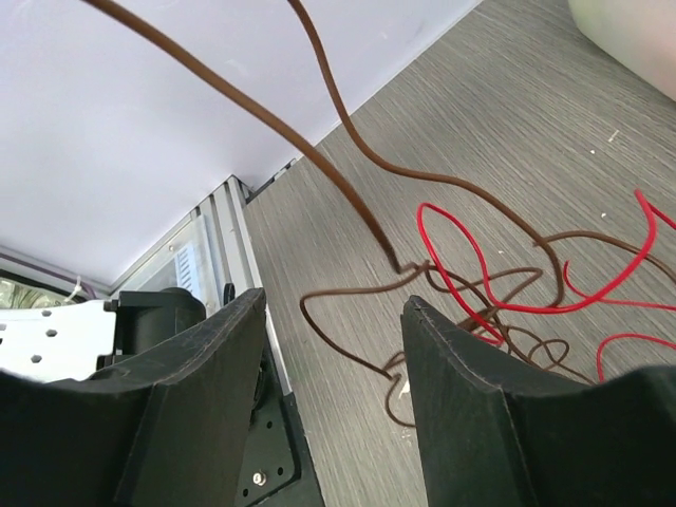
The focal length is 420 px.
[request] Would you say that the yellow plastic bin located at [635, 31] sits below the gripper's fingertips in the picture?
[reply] No.
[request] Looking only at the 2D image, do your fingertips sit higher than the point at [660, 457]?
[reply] Yes.
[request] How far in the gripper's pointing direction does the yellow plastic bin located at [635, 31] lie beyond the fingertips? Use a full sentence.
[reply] The along-axis distance from the fingertips to the yellow plastic bin located at [635, 31] works out to 195 mm.
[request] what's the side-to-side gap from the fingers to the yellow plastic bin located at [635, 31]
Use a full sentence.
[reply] I need to move sideways to line up with the yellow plastic bin located at [635, 31], and the move is 190 mm right.
